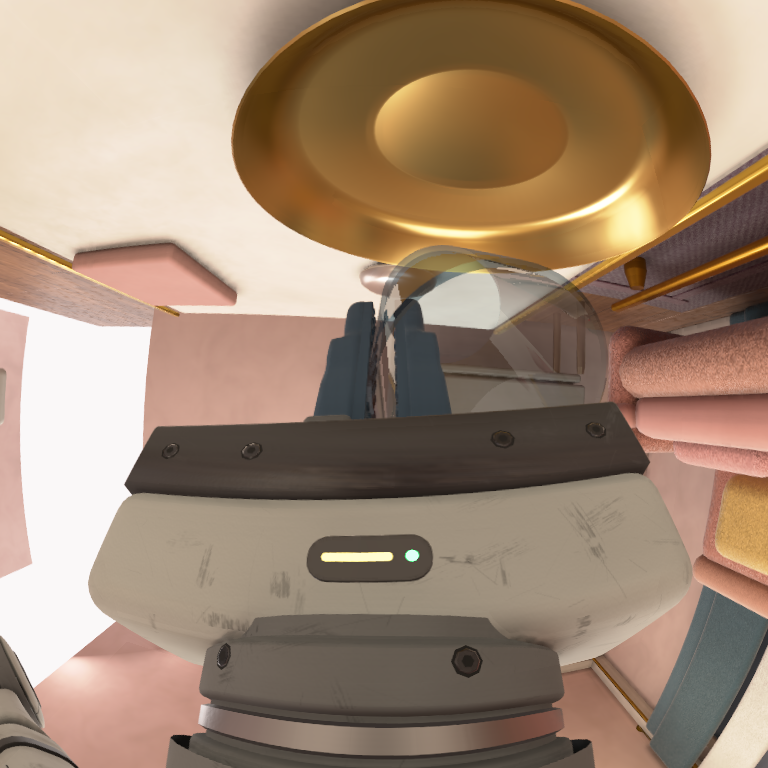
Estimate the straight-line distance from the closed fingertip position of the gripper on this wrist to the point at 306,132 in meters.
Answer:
0.157

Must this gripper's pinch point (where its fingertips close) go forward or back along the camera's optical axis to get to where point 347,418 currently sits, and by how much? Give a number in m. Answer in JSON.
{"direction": "back", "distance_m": 0.067}

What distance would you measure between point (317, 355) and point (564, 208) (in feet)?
7.667

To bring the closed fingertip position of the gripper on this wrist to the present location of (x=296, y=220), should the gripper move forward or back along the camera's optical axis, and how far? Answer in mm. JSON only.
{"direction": "forward", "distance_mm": 122}

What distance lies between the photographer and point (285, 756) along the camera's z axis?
0.027 meters

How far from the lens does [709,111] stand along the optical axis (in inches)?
5.13

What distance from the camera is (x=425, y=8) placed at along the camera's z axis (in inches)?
4.26

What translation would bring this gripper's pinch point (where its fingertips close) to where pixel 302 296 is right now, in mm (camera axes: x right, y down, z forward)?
(-157, -140, 544)

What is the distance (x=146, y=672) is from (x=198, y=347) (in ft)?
8.760

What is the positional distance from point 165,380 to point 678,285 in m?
3.011

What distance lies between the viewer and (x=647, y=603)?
4.2 cm

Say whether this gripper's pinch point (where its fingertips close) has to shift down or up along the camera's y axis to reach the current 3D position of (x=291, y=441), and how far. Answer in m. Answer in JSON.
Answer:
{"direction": "down", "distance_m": 0.039}

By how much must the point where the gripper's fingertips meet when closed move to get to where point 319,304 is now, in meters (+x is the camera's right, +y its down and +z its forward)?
(-0.133, -0.136, 0.602)

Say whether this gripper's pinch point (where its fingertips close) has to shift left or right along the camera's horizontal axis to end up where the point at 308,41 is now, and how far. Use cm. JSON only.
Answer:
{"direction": "left", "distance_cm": 3.2}

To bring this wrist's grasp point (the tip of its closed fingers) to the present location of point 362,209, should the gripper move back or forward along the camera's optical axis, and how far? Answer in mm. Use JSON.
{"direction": "forward", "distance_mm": 153}

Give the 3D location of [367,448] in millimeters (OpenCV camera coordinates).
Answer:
(-3, 12, 73)

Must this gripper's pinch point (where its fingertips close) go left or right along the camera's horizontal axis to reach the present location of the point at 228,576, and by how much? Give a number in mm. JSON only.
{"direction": "left", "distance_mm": 25}

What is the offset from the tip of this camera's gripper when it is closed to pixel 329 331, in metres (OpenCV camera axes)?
(-0.369, -0.328, 2.381)

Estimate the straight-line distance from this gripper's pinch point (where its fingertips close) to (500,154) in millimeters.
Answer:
178

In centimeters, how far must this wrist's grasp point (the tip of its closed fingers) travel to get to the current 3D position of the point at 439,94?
15.0
